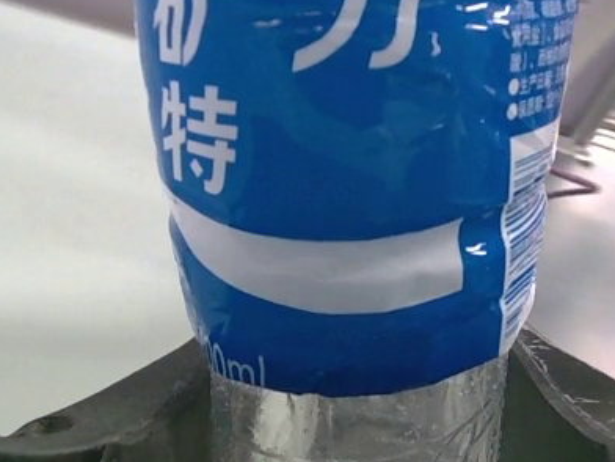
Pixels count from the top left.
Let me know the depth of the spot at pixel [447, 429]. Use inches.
~3.6 inches
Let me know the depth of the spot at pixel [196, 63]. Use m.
~0.072 metres
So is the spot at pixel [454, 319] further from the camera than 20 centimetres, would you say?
No
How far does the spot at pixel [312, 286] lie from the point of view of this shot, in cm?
~7.8 centimetres
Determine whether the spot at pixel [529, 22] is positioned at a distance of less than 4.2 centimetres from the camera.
No
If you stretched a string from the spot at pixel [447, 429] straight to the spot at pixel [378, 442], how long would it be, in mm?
~11 millimetres
